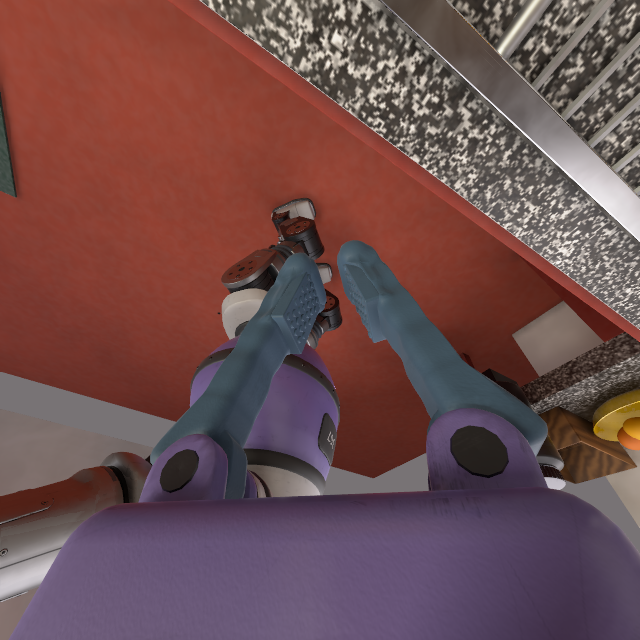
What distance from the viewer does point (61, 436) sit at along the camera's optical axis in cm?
276.6

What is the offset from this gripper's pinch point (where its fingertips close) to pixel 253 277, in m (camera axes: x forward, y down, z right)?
(0.682, -0.102, -0.200)

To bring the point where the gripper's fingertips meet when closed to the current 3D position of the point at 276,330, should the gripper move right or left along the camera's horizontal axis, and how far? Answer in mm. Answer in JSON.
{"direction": "left", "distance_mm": 22}

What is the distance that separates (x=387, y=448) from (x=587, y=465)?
1.891 m

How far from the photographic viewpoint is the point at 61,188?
50.07 inches

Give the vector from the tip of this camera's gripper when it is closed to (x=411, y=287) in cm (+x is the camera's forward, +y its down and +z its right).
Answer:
(140.2, -15.6, 49.7)

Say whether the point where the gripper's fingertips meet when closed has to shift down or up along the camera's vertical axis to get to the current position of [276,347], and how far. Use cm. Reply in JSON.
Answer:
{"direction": "down", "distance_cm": 3.2}

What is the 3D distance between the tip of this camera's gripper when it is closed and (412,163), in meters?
0.343

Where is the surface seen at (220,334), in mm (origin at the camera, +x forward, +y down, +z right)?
(1853, 96, -659)

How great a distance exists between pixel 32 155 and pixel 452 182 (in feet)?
5.576

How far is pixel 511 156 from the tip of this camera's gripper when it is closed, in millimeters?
346

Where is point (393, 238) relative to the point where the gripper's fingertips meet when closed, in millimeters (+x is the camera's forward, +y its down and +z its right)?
(1220, -372, 350)

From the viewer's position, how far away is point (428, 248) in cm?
137.9

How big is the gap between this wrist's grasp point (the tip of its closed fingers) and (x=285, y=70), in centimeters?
33.9

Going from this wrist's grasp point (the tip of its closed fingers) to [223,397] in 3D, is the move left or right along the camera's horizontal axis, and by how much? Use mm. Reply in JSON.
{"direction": "left", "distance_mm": 34}

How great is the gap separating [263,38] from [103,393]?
2935 millimetres

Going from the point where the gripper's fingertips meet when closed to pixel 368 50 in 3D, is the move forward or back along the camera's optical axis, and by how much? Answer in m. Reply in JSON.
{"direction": "forward", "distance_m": 0.146}

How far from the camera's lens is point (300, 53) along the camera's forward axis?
284 millimetres

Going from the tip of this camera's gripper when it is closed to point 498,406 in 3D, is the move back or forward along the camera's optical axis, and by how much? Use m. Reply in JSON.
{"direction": "back", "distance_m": 0.075}

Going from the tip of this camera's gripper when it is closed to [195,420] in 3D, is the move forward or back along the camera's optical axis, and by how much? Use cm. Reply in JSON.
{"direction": "back", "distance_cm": 5.6}
